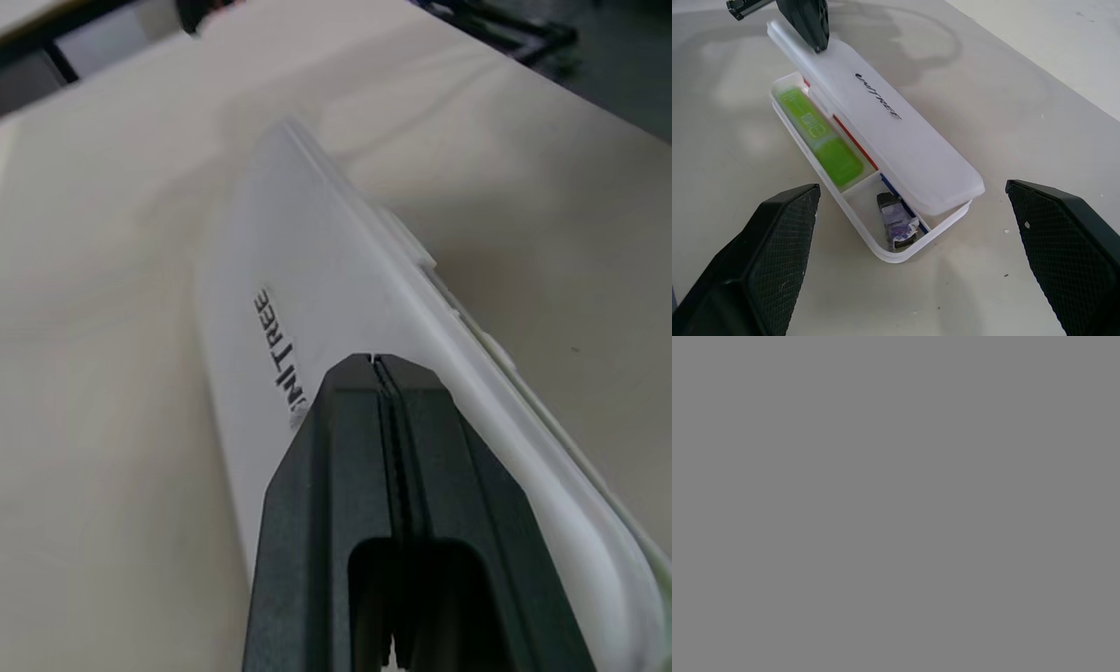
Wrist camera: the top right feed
Please report the distance between the lens and point column 1067, row 278. Roughly is fine. Reply in plain English. Answer: Roughly 68 millimeters from the viewpoint.
Find the distance between the lime-green marker at column 815, row 136 and the camera. Roughly is fine. Reply in plain English. Answer: Depth: 236 millimeters.
I want to know how far point column 890, row 26 is from the camera. Roughly is fine. Reply in plain English. Answer: 357 millimeters, roughly.
Which is closer to where the photo was taken from, point column 917, row 199 or point column 909, row 52? Reply in plain English. Answer: Point column 917, row 199 is nearer.
How far off is point column 1044, row 262 from whoever took this picture? Roughly is fine. Reply in plain English. Answer: It's 78 millimeters away.
Is point column 958, row 216 or point column 817, row 109 the nearer one? Reply in plain English. Answer: point column 958, row 216
Measure the straight-line distance from point column 890, row 26 to the lime-green marker at column 815, row 136. Roughly is fine. Reply in plain English. Answer: Approximately 209 millimeters.
